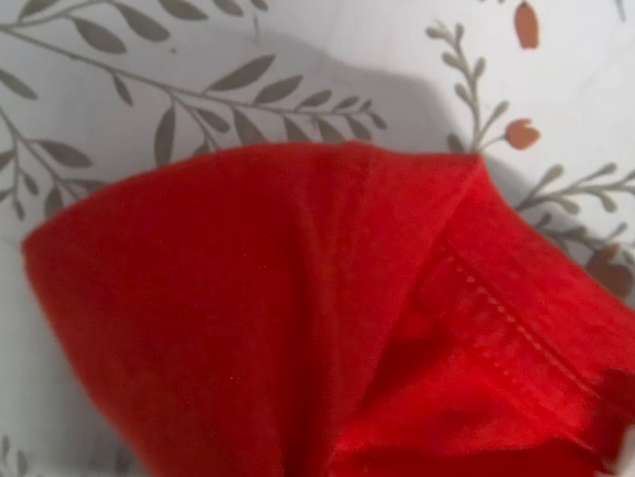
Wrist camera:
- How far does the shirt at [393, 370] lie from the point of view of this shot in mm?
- 107 mm
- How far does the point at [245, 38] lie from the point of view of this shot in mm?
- 95 mm
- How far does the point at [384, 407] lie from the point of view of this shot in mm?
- 107 mm
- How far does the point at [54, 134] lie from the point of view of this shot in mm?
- 86 mm
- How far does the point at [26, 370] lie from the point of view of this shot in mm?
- 90 mm
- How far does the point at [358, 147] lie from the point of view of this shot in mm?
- 103 mm
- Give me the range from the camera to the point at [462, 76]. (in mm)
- 111 mm
